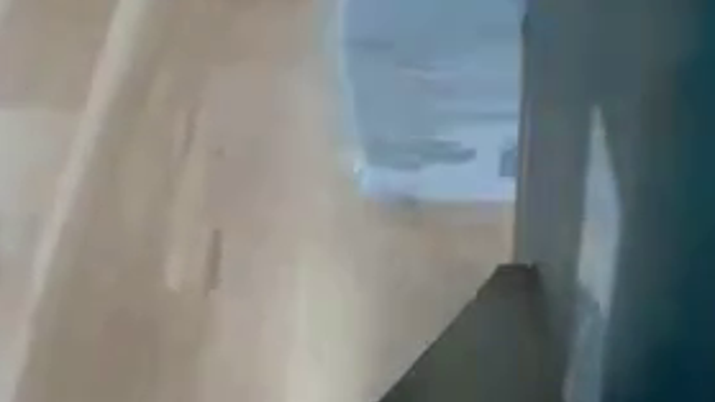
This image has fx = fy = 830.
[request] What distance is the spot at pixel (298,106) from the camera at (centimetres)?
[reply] 33.2
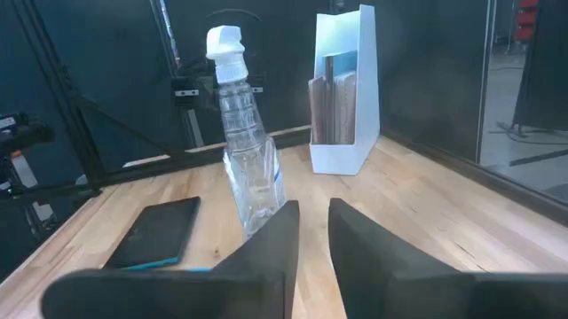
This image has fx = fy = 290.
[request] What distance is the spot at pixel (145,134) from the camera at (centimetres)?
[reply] 77.4
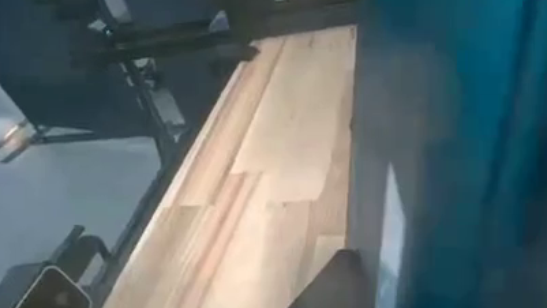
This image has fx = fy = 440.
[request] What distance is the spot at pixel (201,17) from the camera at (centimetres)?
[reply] 64.0
